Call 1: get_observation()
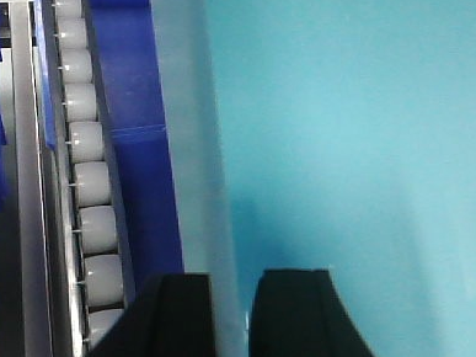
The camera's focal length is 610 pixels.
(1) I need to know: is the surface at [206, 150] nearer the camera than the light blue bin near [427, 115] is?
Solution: Yes
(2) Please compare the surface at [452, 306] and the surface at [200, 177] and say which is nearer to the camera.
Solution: surface at [200, 177]
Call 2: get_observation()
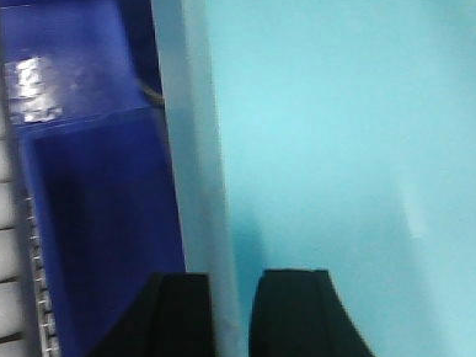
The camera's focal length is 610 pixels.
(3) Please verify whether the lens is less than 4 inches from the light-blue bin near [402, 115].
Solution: No
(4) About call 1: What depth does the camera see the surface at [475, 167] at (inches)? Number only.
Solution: 9.0
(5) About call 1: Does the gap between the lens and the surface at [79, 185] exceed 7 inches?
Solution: Yes
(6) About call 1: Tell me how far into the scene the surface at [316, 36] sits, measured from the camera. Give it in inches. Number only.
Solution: 8.9
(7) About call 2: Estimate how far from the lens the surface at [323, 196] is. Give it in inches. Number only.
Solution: 8.5
